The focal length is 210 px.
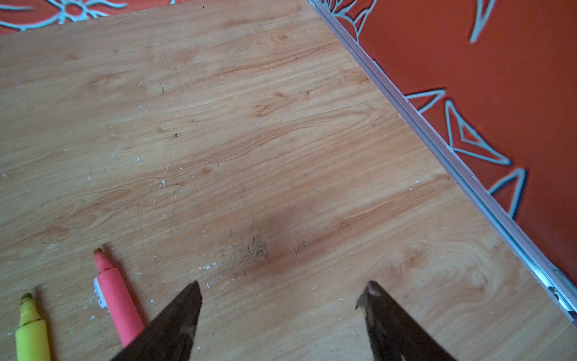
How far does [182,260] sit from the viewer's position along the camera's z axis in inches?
7.51

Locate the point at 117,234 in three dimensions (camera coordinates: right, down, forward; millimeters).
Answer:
(-167, 49, 196)

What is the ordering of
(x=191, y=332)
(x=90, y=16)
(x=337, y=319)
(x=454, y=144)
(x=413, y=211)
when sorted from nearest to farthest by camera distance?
(x=191, y=332)
(x=337, y=319)
(x=413, y=211)
(x=454, y=144)
(x=90, y=16)

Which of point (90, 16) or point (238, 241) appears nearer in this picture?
point (238, 241)

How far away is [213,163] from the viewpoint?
0.234 metres

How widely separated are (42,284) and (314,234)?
24.6cm

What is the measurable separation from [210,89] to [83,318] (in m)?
0.259

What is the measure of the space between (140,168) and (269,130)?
152mm

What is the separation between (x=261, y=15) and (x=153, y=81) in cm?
21.9

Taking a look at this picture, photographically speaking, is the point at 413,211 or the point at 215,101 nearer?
the point at 413,211

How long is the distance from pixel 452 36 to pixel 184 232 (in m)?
0.394

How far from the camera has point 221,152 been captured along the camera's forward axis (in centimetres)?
24.0

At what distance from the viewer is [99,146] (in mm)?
233

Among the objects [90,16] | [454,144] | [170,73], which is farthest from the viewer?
[90,16]

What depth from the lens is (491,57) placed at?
244 mm

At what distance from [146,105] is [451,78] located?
0.415 meters

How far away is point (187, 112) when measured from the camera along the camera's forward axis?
261 millimetres

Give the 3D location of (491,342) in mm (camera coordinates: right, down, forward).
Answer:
(172, 128, 183)

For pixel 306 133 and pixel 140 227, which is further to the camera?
pixel 306 133

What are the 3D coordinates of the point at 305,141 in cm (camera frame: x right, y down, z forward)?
(2.0, -4.6, 25.5)

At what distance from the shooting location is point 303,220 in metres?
0.214

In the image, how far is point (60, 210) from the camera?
20.1 cm

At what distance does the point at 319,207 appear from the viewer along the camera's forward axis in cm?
22.1
